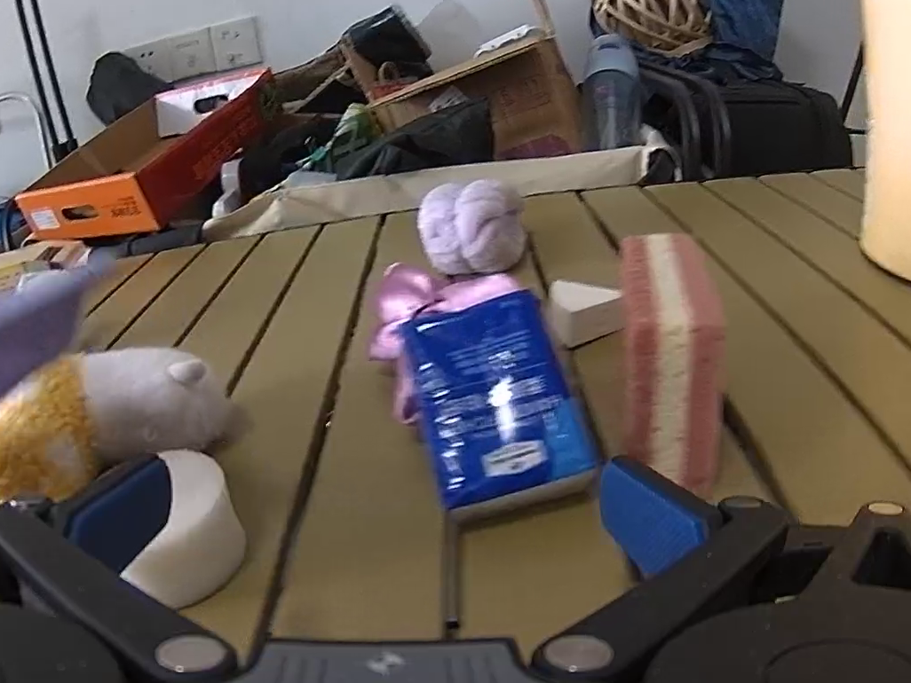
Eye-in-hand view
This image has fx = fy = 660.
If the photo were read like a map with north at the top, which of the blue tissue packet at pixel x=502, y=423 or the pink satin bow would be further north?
the pink satin bow

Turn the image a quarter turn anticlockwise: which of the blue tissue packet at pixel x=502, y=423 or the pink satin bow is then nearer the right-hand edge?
the blue tissue packet

